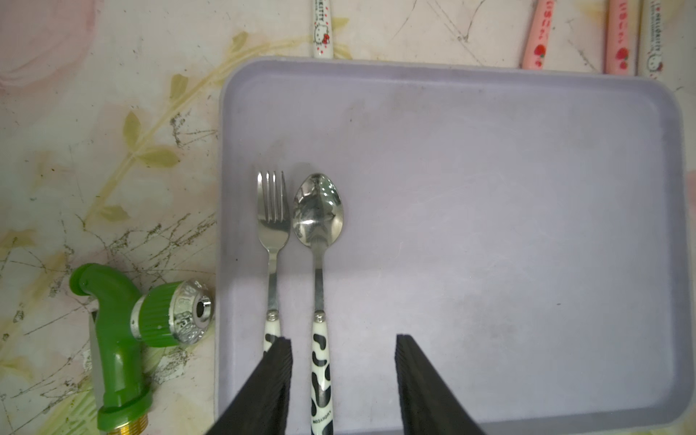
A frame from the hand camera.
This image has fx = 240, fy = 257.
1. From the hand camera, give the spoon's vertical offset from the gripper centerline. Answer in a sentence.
It's 1.4 cm up.
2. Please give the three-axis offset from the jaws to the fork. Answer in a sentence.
I'd say 5.4 cm to the left, 1.1 cm up and 10.4 cm forward.
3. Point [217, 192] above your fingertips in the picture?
Yes.
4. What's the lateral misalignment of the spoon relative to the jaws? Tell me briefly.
Probably 1.9 cm to the left.
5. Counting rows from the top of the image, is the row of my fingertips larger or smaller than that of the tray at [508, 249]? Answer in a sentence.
The row number is larger for the fingertips.
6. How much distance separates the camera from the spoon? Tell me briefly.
Roughly 17.1 cm.
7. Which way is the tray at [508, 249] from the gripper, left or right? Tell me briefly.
Hmm, right.
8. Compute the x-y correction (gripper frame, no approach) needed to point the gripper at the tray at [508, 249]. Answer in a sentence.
Aligning the claw with the tray at [508, 249] in the end effector's frame takes 13.7 cm to the right and 2.9 cm down.
